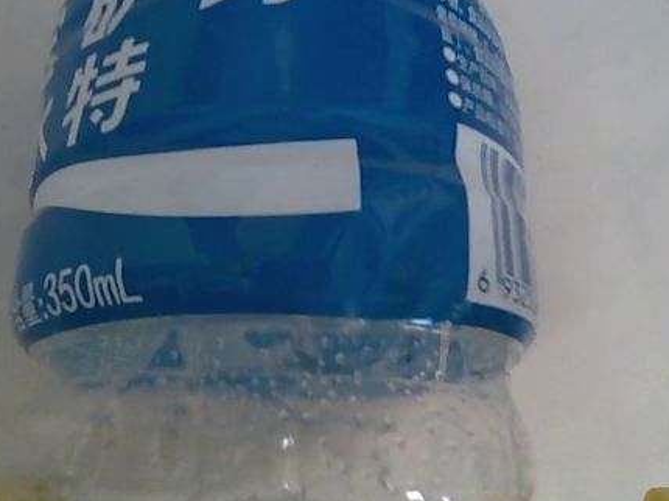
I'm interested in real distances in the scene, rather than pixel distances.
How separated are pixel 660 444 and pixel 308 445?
10.7 centimetres

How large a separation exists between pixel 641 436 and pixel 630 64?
0.279ft

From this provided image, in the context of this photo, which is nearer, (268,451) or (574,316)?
(268,451)

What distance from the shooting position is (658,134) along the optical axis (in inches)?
5.63

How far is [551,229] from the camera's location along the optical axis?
0.133 metres

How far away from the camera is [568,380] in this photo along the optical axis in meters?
0.131

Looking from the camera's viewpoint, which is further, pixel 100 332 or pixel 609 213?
pixel 609 213

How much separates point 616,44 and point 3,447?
0.489 ft

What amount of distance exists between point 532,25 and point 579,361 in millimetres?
74

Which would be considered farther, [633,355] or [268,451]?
[633,355]

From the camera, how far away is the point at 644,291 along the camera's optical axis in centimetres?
13.9

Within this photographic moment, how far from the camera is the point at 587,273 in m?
0.135

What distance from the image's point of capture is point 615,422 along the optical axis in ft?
0.439

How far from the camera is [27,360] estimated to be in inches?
4.07

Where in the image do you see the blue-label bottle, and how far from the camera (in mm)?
(276,232), 54 mm

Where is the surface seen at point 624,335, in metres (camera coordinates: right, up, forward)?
(0.066, -0.019, 0.136)

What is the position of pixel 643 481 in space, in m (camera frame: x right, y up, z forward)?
(0.070, -0.053, 0.135)

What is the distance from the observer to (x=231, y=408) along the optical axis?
2.56 inches
